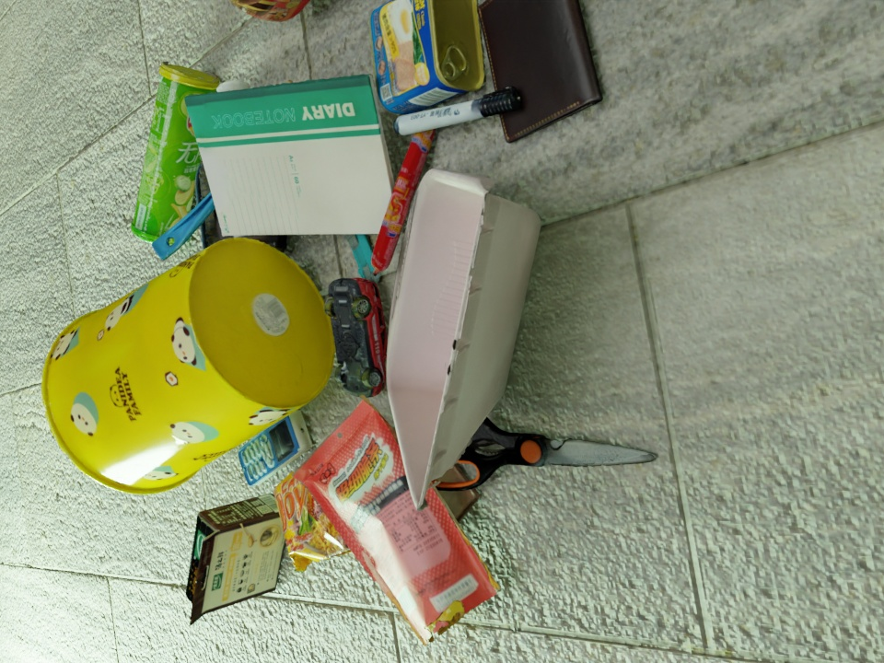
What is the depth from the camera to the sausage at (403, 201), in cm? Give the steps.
Edges: (424, 131), (374, 275)
Real span parallel to the image plane ≈ 13.9 cm
Span in the image = √((424 − 374)² + (275 − 131)²) = 152 px
Focal length ≈ 840 px
Distance = focal length × real span ÷ span in the image = 840 × 13.9 ÷ 152 = 76.8 cm
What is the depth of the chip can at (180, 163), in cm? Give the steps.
Edges: (186, 67), (151, 242)
Real span parallel to the image plane ≈ 22.1 cm
Span in the image = √((186 − 151)² + (242 − 67)²) = 178 px
Distance = focal length × real span ÷ span in the image = 840 × 22.1 ÷ 178 = 104.3 cm
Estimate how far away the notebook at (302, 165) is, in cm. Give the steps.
Edges: (200, 154), (389, 154)
Real span parallel to the image plane ≈ 18.3 cm
Span in the image = 389 − 200 = 189 px
Distance = focal length × real span ÷ span in the image = 840 × 18.3 ÷ 189 = 81.3 cm
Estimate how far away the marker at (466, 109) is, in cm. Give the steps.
Edges: (395, 130), (520, 96)
Real span parallel to the image plane ≈ 11.1 cm
Span in the image = √((520 − 395)² + (130 − 96)²) = 130 px
Distance = focal length × real span ÷ span in the image = 840 × 11.1 ÷ 130 = 71.7 cm
